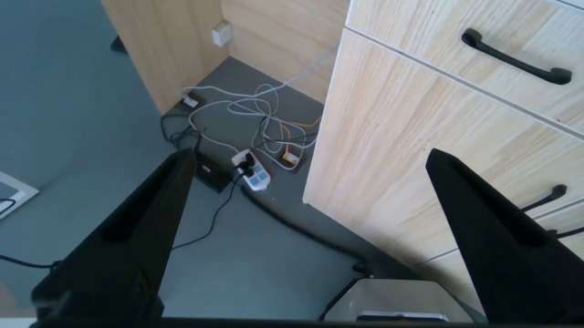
Q1. Which is closest to the camera between pixel (568, 25) and pixel (216, 52)?
A1. Pixel (568, 25), I think.

Q2. Which is nearer in depth, pixel (522, 123) or pixel (100, 182)?
A2. The closer one is pixel (522, 123).

Q3. Please give distance of pixel (216, 52) from pixel (563, 225). (Unit: centimeters)
A3. About 122.7 cm, straight-line.

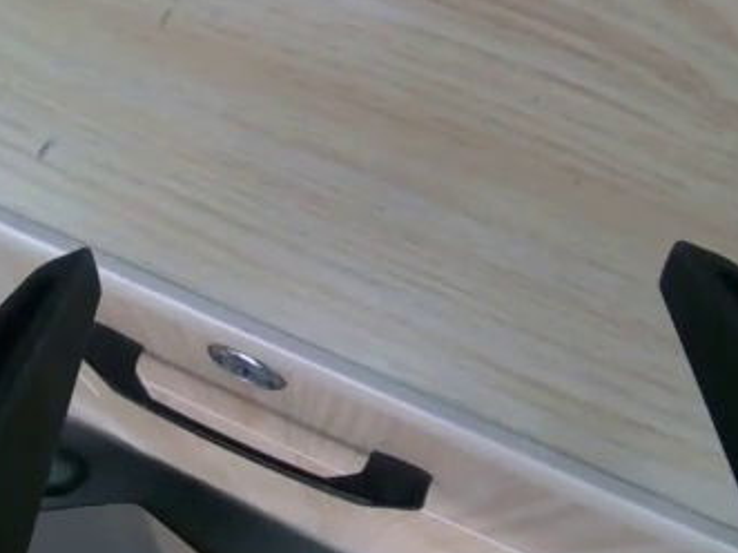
Q4. Which is closest to the camera between pixel (721, 54) and pixel (453, 420)?
A4. Pixel (453, 420), I think.

Q5. Which is nearer in depth, pixel (480, 99) or pixel (101, 527)?
A5. The closer one is pixel (480, 99).

Q6. Please give distance of pixel (480, 99) from pixel (721, 54). (Unit: centimeters)
A6. About 7.4 cm, straight-line.

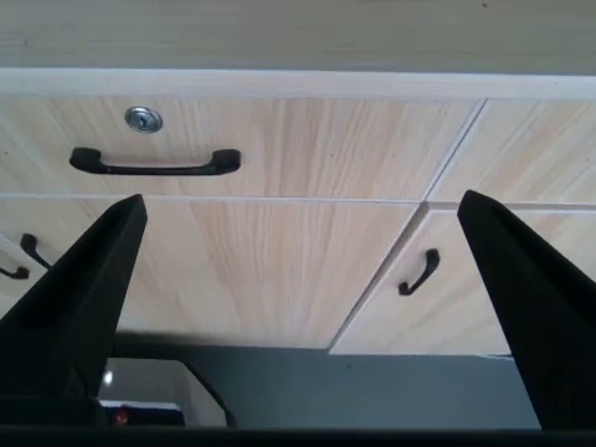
Q7. Please give distance of pixel (198, 31) from pixel (190, 27). (Unit: centimeters)
A7. About 0.5 cm, straight-line.

